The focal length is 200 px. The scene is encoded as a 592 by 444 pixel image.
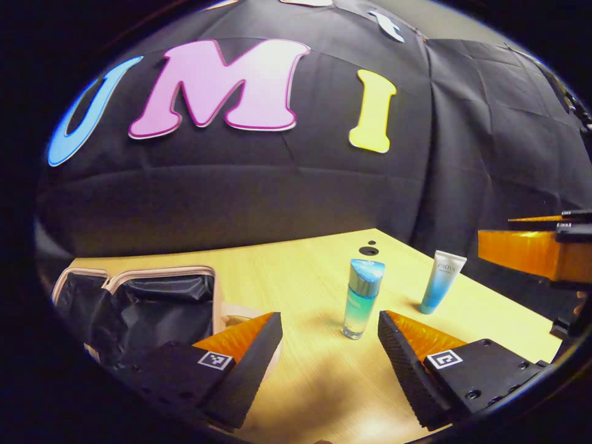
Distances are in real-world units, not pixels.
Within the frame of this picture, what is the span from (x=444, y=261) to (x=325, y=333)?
0.18 meters

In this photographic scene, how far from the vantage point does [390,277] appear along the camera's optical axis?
1.082ft

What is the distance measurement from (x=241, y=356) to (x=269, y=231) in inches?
14.96

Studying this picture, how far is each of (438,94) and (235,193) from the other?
0.82 meters

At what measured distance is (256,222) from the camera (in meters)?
0.43

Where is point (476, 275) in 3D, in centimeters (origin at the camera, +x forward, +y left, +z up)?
(44.5, -61.8, -21.4)

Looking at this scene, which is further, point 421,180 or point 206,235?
point 421,180

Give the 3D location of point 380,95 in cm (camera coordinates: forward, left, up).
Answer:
(40.0, -21.2, 39.8)

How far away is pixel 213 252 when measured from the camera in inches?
15.73

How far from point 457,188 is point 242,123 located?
69.0 cm

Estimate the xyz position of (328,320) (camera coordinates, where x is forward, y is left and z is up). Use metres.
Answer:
(0.236, -0.039, -0.152)

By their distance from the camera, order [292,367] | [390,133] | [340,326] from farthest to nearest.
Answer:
1. [390,133]
2. [340,326]
3. [292,367]

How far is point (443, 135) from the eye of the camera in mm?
510

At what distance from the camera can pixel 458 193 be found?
1.656 ft

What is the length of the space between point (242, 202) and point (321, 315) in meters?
0.29

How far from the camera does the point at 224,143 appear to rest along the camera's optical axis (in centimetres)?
33.7

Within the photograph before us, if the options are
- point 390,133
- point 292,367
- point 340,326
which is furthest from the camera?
point 390,133

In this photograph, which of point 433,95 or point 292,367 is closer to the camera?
point 292,367

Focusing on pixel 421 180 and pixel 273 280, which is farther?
pixel 421 180

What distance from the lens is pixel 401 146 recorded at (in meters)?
0.50

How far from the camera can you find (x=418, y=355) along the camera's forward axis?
2.32 inches

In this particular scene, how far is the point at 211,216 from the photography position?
0.39m

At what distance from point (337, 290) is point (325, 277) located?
4.4 cm
